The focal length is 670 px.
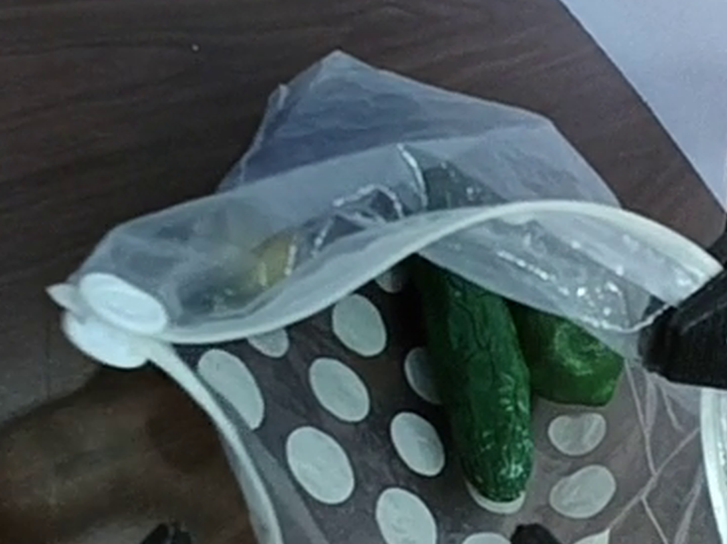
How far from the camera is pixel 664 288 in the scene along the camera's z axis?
0.127 metres

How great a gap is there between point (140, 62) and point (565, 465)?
0.970ft

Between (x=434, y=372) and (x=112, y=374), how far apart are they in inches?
5.60

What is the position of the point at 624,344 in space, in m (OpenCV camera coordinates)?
(0.054, 0.016, 0.131)

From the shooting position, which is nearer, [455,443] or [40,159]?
[40,159]

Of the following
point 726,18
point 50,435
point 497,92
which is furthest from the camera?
point 726,18

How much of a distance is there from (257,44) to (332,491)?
24.3 centimetres

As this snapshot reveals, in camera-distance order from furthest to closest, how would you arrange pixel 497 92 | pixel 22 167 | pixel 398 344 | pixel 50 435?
1. pixel 497 92
2. pixel 398 344
3. pixel 22 167
4. pixel 50 435

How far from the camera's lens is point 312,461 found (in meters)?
0.255

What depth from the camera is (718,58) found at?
24.79 inches

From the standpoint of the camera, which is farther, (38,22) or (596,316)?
(38,22)

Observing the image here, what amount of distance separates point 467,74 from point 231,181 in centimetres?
24.2

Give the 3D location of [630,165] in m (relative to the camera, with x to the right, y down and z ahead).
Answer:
(0.234, -0.090, 0.549)

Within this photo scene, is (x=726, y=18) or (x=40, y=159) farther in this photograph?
(x=726, y=18)

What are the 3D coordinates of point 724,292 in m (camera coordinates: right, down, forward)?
(0.074, 0.005, 0.124)

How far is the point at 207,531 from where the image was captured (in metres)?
0.222

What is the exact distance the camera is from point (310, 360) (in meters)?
0.277

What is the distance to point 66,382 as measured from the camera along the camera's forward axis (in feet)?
0.716

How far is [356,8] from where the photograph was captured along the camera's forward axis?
1.424 feet

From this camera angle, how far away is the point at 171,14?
0.334 metres

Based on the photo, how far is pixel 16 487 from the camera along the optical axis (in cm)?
19.2

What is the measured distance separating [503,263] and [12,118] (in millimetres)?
225

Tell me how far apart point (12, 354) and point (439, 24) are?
1.293 ft
